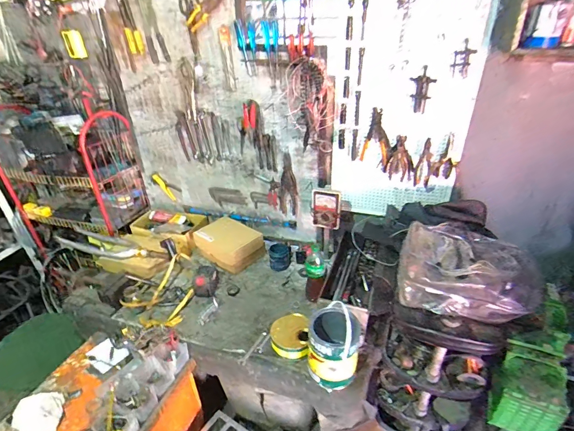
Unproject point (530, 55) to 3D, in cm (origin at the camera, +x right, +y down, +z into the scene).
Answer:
(73.9, -48.2, 102.3)

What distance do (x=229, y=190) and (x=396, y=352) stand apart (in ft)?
3.521

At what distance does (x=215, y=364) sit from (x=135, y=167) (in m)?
1.156

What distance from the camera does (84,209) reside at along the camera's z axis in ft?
6.278

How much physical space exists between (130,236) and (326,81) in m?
1.296

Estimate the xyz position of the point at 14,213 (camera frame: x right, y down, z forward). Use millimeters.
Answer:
(-1526, -9, 1993)

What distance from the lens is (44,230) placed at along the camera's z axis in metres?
2.139

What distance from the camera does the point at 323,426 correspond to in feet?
3.865

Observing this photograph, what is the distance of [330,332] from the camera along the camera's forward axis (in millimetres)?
1147

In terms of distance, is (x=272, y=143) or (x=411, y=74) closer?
(x=411, y=74)

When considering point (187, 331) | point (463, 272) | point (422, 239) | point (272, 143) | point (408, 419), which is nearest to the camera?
point (463, 272)

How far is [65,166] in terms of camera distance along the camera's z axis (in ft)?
5.338

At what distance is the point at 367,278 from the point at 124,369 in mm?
969

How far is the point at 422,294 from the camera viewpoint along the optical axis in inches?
35.78

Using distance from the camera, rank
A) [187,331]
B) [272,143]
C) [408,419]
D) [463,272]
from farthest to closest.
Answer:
[272,143], [187,331], [408,419], [463,272]

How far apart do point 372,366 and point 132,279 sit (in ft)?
3.479

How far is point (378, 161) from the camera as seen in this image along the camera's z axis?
4.566 ft

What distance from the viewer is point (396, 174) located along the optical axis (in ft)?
4.568

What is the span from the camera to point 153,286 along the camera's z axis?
60.77 inches

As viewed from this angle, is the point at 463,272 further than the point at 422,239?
No

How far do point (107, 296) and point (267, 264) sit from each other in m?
0.681

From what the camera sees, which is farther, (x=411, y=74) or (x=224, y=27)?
(x=224, y=27)

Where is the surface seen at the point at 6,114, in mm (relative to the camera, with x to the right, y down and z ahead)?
(-1456, -524, 1865)
